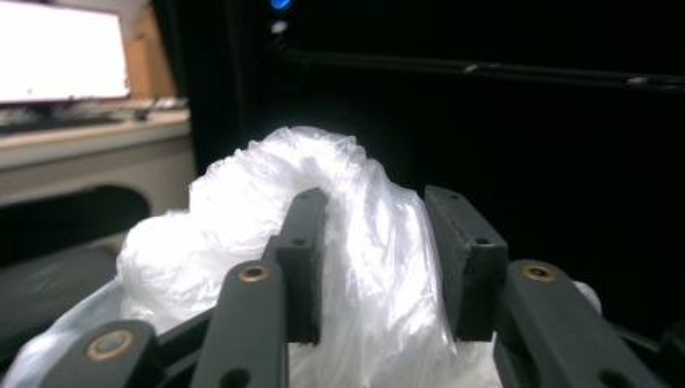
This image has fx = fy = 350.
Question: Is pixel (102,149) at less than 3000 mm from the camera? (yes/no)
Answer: Yes.

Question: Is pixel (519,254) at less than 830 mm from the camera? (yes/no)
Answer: No.

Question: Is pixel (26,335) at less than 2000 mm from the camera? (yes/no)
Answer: Yes.

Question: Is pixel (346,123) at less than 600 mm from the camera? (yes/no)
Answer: No.

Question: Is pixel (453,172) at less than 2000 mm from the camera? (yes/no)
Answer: Yes.

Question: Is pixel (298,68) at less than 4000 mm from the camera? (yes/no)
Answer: Yes.

